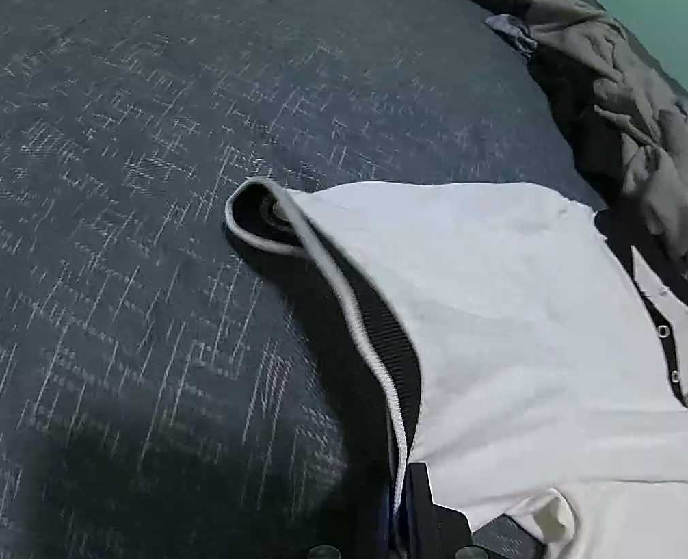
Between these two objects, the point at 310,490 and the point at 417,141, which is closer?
the point at 310,490

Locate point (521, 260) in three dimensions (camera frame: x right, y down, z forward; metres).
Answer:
(0.099, -0.013, 0.221)

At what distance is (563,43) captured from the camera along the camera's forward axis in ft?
1.505

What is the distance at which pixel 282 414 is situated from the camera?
0.409 feet

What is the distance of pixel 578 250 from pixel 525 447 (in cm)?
16.7

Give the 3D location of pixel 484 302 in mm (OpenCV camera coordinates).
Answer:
(65, 10, 187)

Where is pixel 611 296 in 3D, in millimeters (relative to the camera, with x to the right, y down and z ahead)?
(197, 5, 266)

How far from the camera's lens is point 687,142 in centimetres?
37.1

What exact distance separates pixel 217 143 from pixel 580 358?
21.7cm

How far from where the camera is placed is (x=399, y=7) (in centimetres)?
37.2

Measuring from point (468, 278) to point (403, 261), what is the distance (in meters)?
0.037

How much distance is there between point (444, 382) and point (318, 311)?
0.179 ft

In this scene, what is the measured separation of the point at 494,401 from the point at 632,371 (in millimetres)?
157

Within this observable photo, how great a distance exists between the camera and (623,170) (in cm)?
36.7

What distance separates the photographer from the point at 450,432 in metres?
0.145

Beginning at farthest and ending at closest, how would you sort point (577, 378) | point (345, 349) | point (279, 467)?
point (577, 378)
point (345, 349)
point (279, 467)

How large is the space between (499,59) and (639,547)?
50.1 centimetres

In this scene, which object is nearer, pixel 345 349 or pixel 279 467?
pixel 279 467

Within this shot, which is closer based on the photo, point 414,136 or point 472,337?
point 472,337

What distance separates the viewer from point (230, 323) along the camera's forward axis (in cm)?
13.2

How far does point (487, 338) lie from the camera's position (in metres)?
0.175

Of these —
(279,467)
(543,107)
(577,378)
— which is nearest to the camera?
(279,467)

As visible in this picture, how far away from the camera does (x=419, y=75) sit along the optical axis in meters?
0.295
